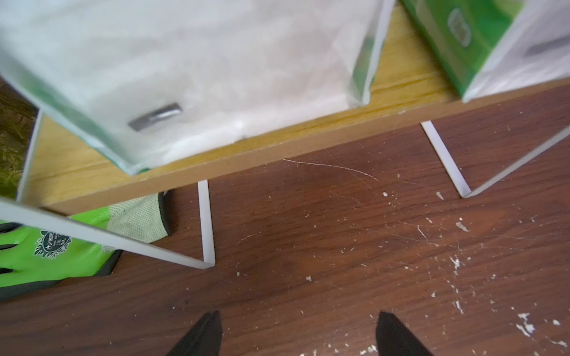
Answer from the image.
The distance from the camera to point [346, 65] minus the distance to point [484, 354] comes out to -110 mm.
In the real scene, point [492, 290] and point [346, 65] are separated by 255 mm, point to point.
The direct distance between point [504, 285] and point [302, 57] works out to 274 mm.
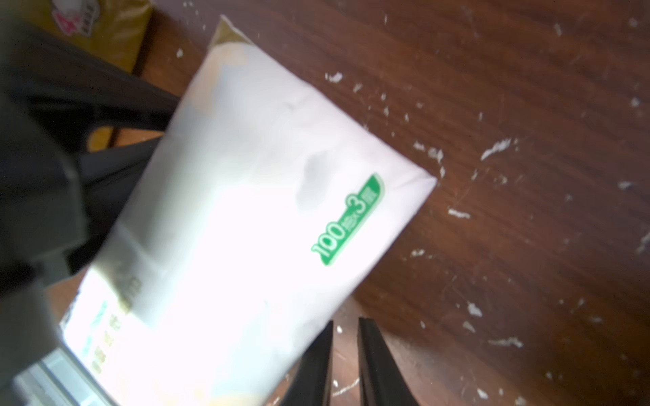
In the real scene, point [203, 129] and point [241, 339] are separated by 65 mm, point to point.
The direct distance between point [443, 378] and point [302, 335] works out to 88 mm.
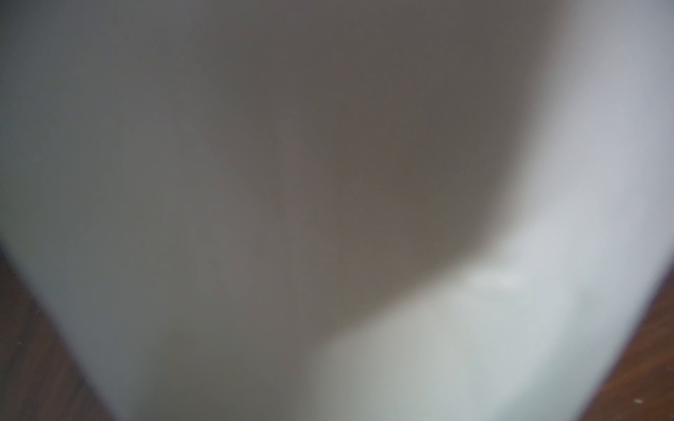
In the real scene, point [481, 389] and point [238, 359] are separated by 115 mm, point to point.
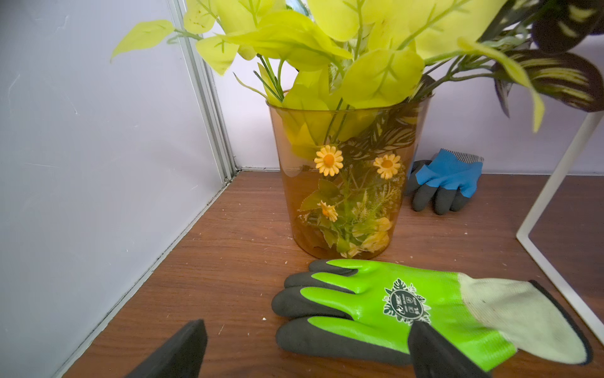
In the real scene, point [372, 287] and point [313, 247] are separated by 82 mm, point to point.
